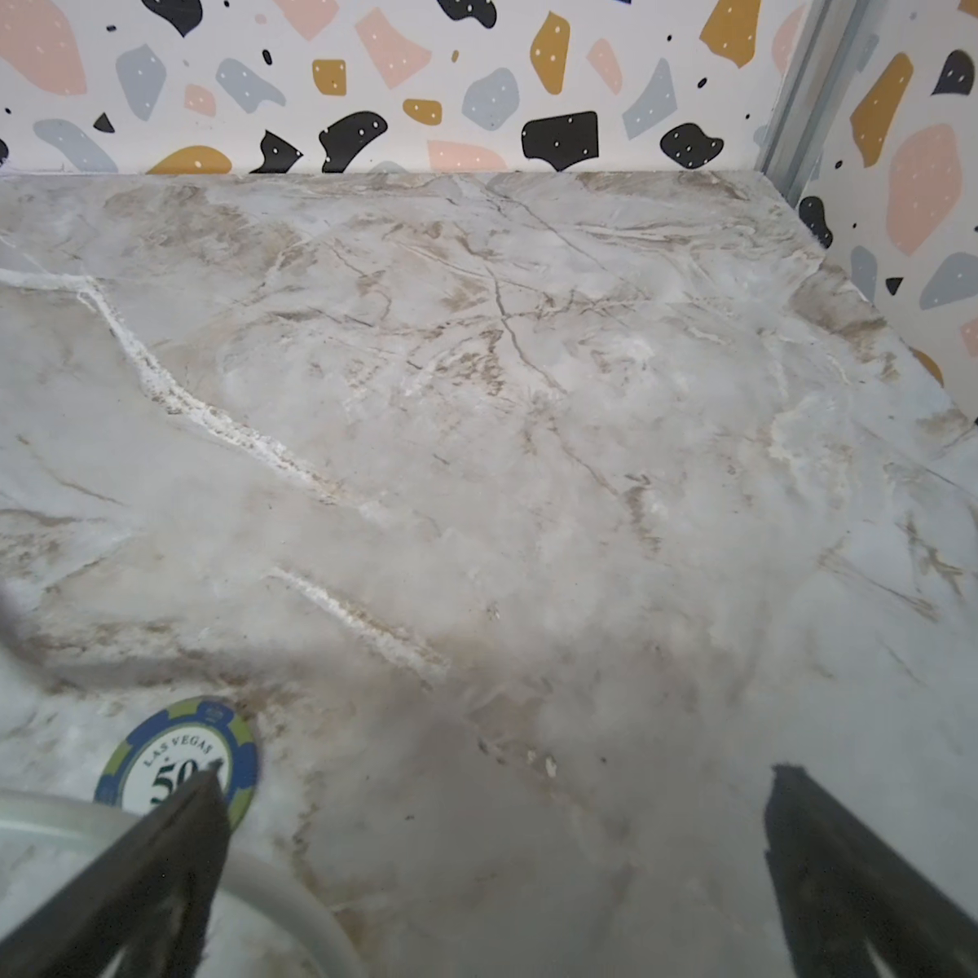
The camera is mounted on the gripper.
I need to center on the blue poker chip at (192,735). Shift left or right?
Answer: left
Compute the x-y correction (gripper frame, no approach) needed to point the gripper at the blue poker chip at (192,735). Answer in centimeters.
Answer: left by 8.6cm, then down by 3.8cm
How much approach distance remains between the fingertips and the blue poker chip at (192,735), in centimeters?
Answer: 4.4cm
